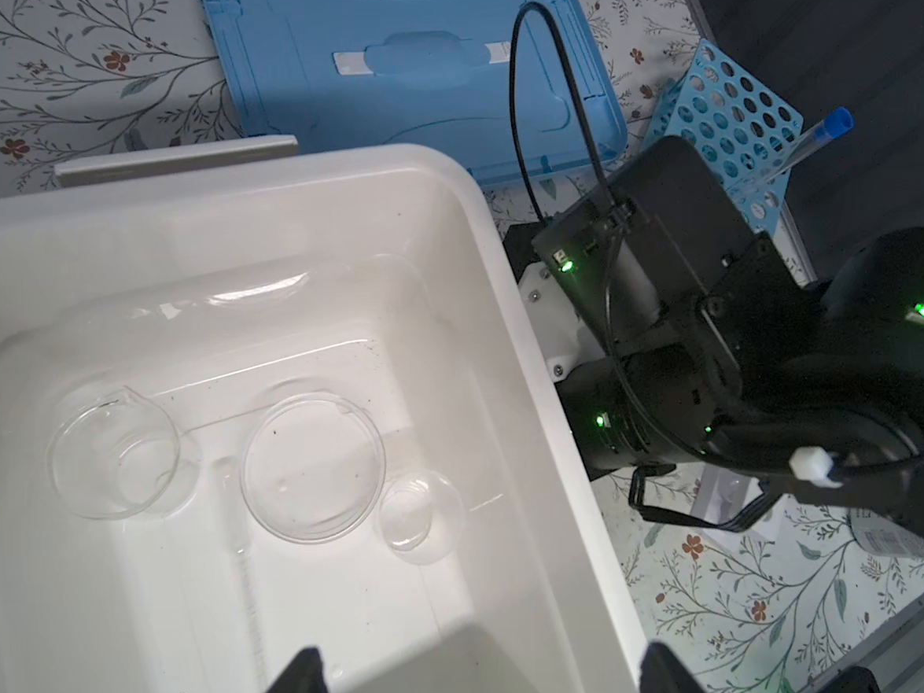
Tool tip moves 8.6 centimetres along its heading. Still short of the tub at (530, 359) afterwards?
Yes.

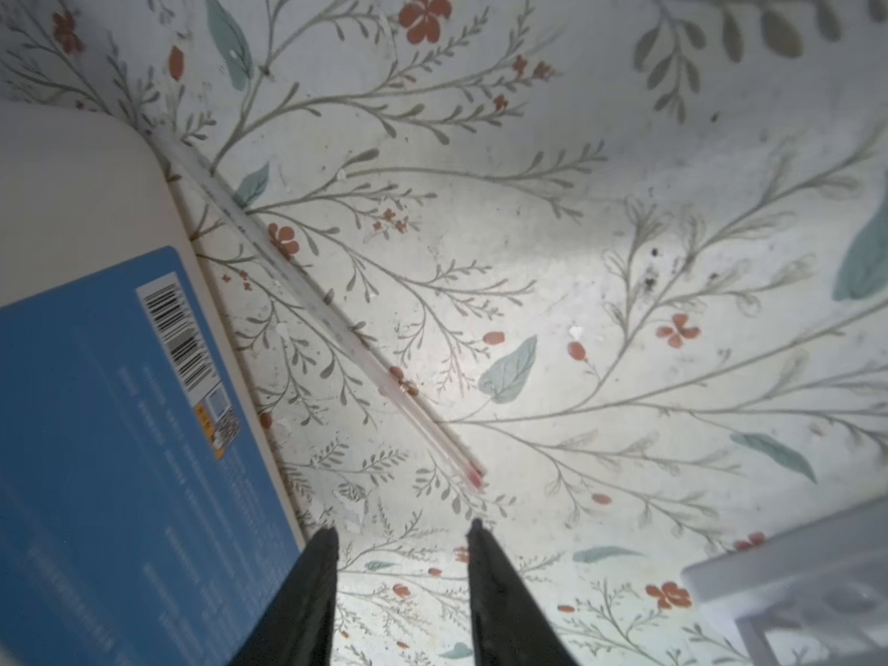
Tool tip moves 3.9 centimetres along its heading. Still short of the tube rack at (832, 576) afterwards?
No.

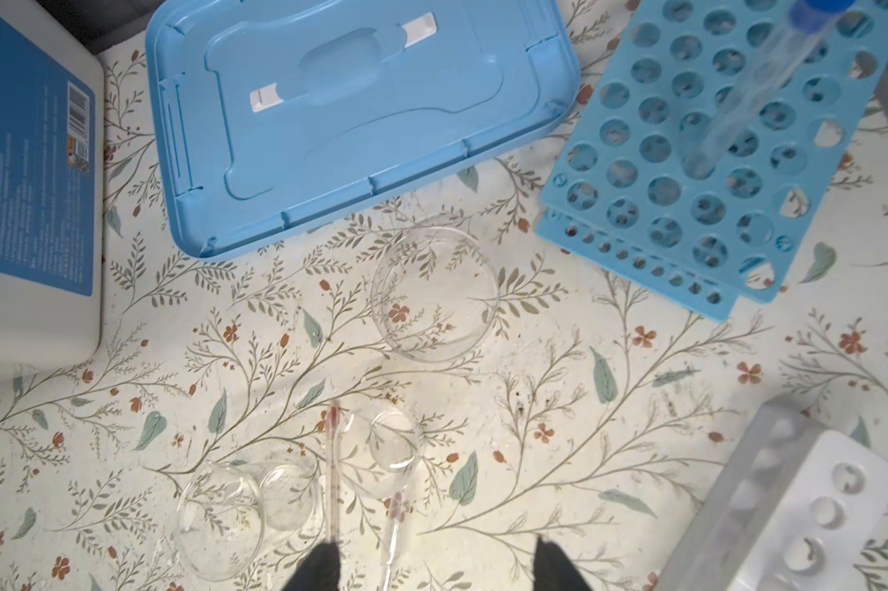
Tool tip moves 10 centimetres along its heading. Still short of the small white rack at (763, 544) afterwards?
No.

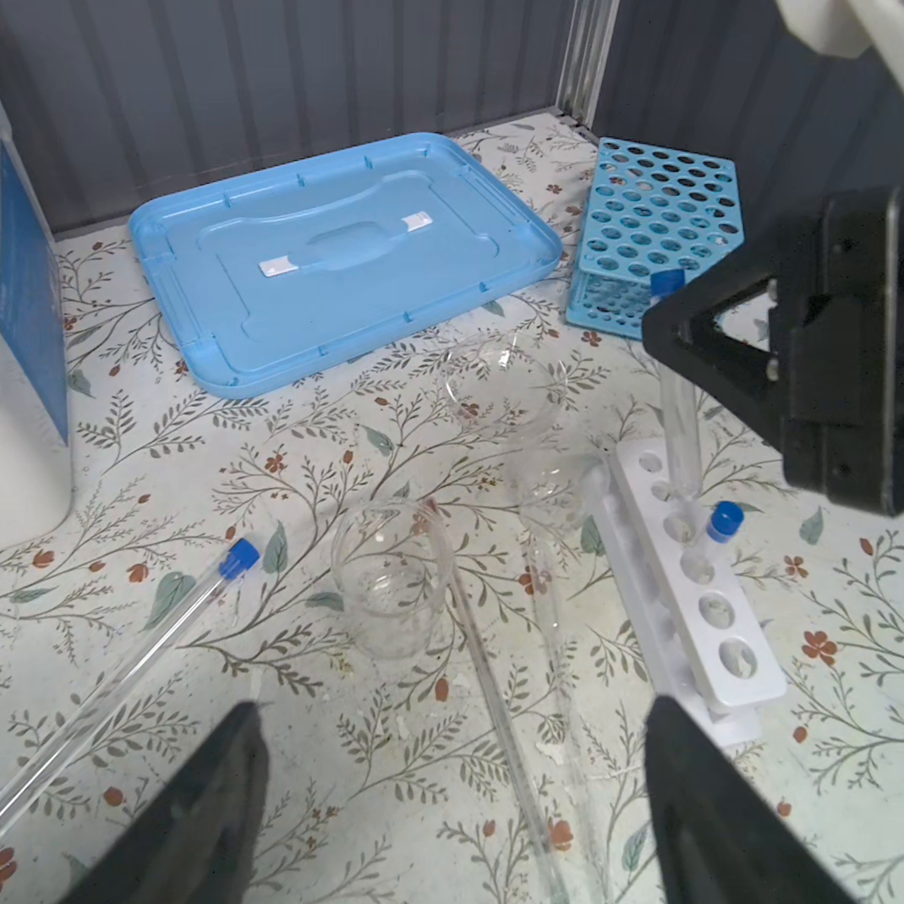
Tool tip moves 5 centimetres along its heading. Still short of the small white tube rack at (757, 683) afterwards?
Yes.

